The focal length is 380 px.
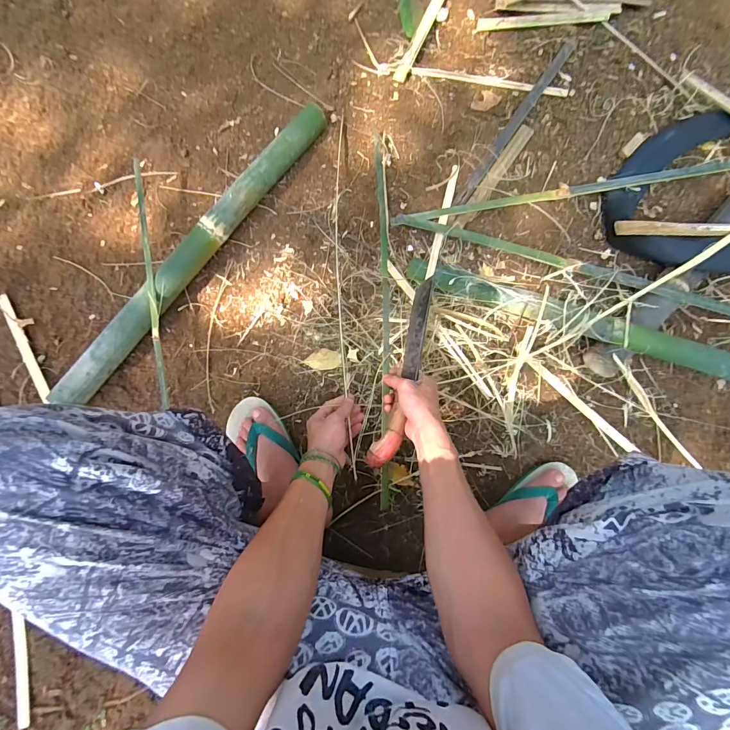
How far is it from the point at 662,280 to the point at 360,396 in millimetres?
600

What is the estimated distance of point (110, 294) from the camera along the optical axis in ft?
2.459

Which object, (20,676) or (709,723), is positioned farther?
(20,676)

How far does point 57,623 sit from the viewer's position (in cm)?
29.6

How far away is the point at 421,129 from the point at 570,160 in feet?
1.049

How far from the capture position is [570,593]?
0.350 metres

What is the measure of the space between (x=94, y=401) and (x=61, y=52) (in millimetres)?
817

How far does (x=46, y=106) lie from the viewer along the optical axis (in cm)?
83.2

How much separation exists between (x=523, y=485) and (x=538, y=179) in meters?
0.617

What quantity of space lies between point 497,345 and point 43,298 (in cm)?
89.5

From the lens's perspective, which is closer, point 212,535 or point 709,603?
point 709,603

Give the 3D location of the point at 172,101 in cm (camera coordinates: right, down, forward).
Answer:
(-42.9, -58.6, 83.9)

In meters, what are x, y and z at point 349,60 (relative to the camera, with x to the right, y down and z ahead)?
(-0.033, -0.672, 0.833)

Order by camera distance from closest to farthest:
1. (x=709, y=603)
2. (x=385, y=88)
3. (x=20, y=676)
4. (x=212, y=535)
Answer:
(x=709, y=603) < (x=212, y=535) < (x=20, y=676) < (x=385, y=88)

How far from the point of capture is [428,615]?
420 mm

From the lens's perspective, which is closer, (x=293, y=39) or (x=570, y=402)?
(x=570, y=402)

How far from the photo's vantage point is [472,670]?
33.8 cm

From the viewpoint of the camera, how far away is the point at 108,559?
303 millimetres

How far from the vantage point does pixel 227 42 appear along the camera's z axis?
2.835ft

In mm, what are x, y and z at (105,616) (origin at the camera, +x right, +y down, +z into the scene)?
(-209, 203, 304)

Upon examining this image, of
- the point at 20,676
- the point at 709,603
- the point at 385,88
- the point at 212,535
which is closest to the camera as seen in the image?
the point at 709,603

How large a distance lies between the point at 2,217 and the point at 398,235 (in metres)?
0.827

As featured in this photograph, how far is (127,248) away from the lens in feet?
2.512
